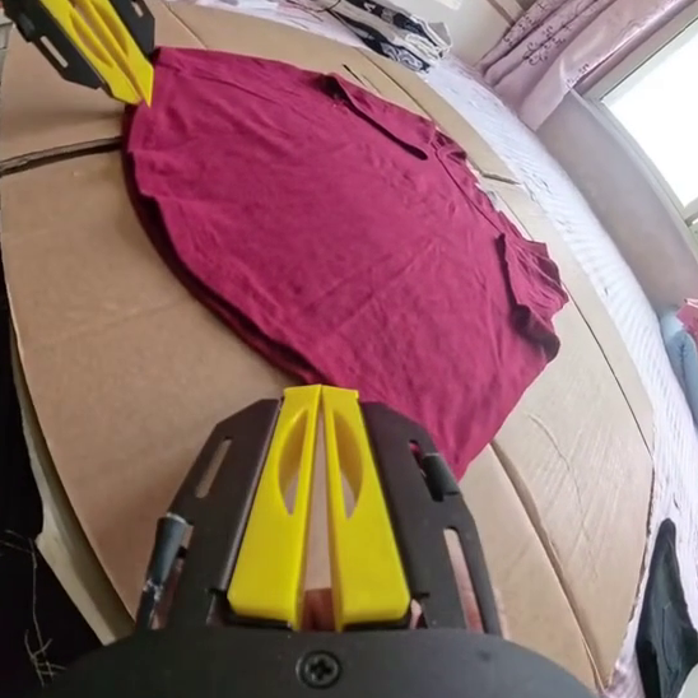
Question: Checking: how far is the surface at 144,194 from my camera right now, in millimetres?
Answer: 297 mm

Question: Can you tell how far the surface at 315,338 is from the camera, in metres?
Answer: 0.318 m

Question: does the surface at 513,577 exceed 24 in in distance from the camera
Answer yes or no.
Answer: no

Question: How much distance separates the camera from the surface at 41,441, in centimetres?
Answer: 17.7 cm

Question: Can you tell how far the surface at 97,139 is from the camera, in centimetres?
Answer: 30.8 cm

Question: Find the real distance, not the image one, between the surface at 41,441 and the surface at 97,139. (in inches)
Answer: 13.3 in

